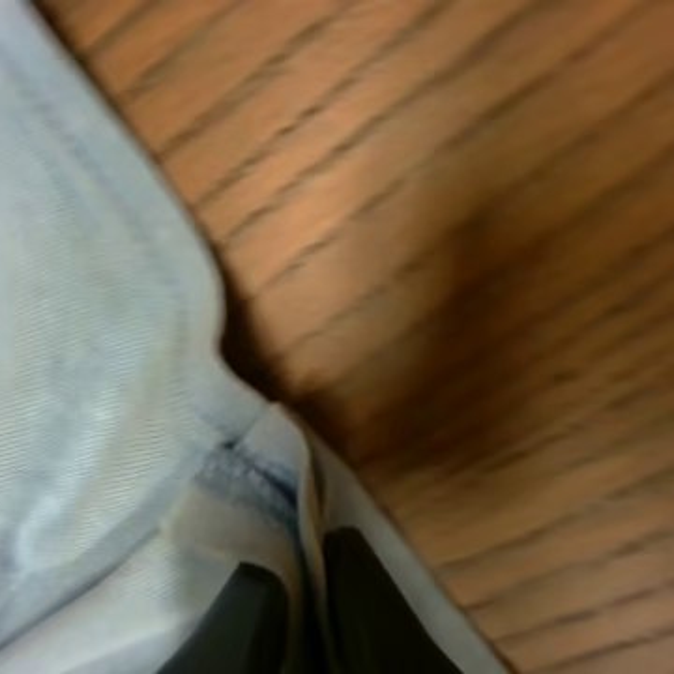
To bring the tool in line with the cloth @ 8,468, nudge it left.
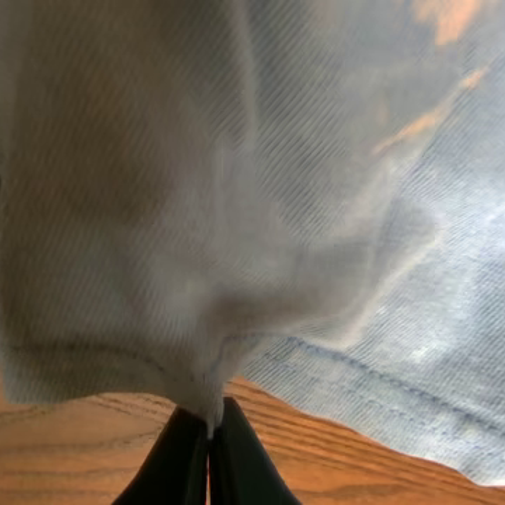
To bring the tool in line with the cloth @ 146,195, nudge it left.
